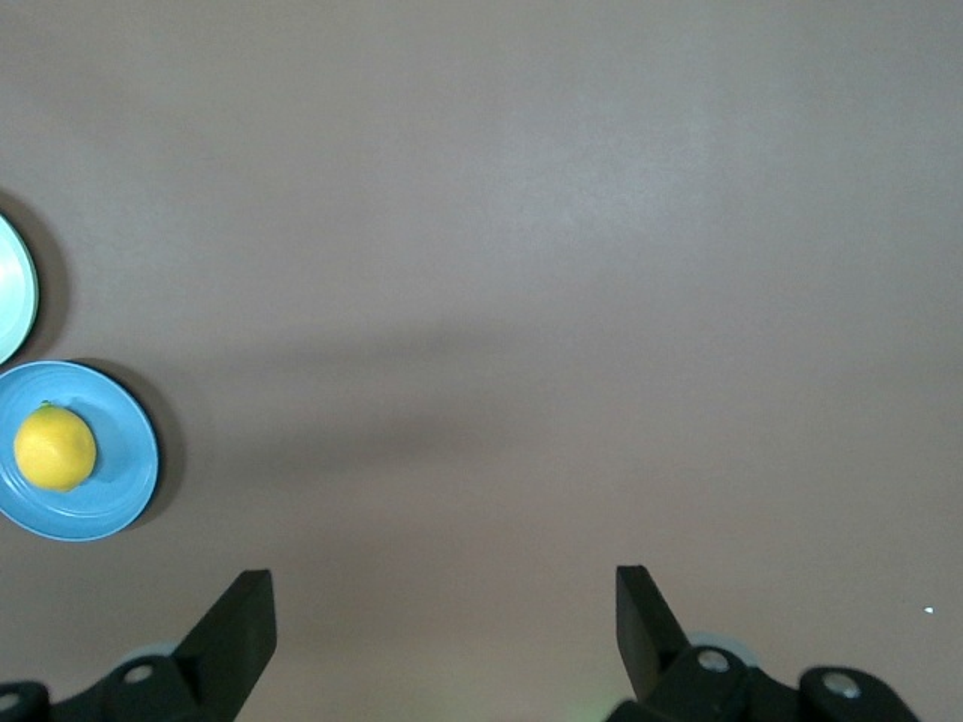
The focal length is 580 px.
the lemon located at [54, 450] est. width: 8cm
camera depth of the blue plate located at [88, 512]: 63cm
